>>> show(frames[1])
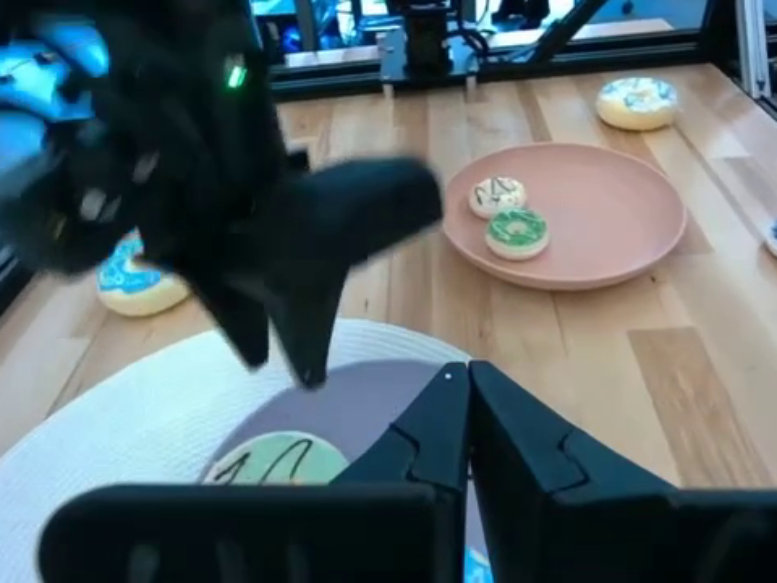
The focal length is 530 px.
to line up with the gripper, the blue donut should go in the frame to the right.
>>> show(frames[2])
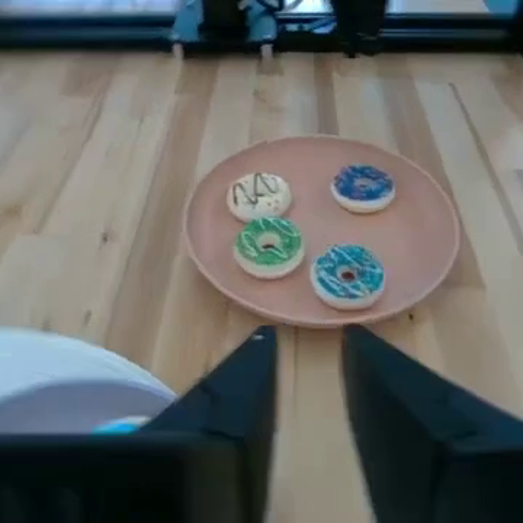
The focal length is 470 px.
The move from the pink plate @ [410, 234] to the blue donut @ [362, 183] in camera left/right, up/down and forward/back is 31 mm to the left, 42 mm up and 23 mm forward.
